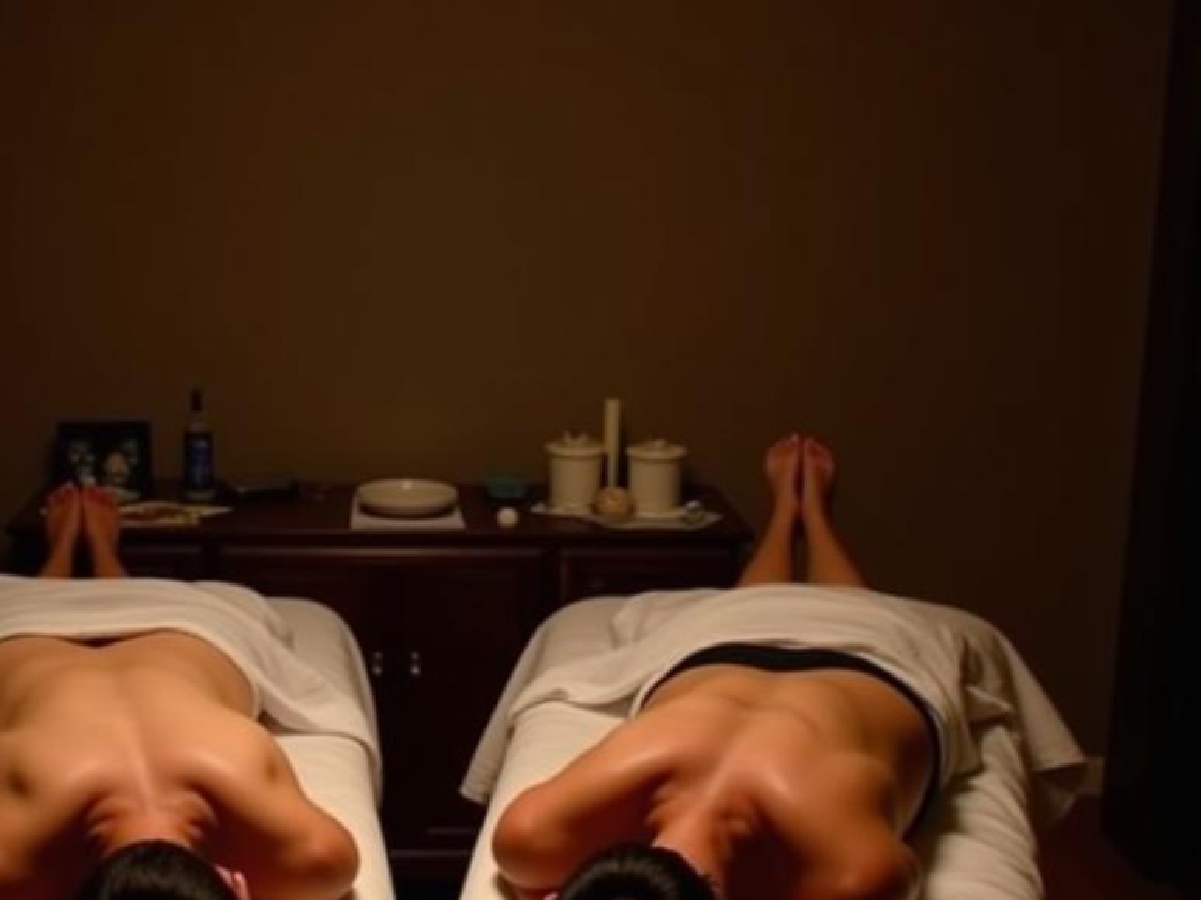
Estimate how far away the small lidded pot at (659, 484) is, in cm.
338.7
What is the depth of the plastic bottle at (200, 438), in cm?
348.6
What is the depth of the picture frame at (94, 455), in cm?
353.1
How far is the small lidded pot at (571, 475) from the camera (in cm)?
342.2
